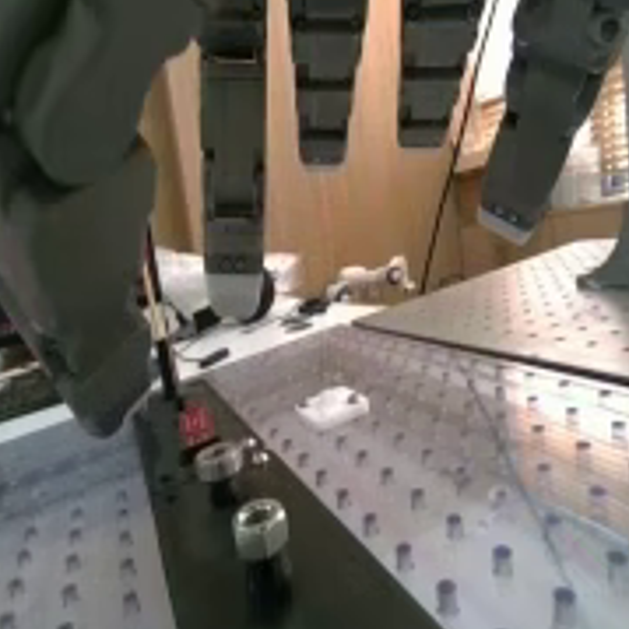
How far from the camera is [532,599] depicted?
0.492 ft

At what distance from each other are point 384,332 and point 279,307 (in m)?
0.738

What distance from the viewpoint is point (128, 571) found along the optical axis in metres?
0.209

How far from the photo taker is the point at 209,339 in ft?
3.483

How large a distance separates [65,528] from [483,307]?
0.398 meters

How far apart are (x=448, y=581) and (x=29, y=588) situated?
0.600ft

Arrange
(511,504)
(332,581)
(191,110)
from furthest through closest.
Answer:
(191,110), (511,504), (332,581)

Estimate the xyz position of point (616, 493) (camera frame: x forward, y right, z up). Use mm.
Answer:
(187, 115, -52)

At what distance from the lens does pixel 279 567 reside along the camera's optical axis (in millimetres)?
167

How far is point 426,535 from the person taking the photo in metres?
0.187

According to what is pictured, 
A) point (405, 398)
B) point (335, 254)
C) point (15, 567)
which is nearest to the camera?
point (15, 567)

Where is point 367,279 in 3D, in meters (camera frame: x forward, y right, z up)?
(2.862, 0.309, 0.156)

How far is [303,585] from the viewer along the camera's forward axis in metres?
0.164

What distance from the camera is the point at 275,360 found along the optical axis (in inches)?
18.98

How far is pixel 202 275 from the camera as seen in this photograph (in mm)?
1165

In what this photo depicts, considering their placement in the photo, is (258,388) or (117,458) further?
(258,388)

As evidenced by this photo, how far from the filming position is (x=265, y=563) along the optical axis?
16.5cm

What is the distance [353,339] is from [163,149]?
7.828 feet

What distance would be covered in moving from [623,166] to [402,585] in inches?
121.31

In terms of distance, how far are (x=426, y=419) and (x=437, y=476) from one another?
0.192 feet

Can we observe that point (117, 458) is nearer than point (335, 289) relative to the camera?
Yes

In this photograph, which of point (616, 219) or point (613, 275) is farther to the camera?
point (616, 219)

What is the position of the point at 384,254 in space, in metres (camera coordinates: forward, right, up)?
(3.123, 0.450, 0.289)
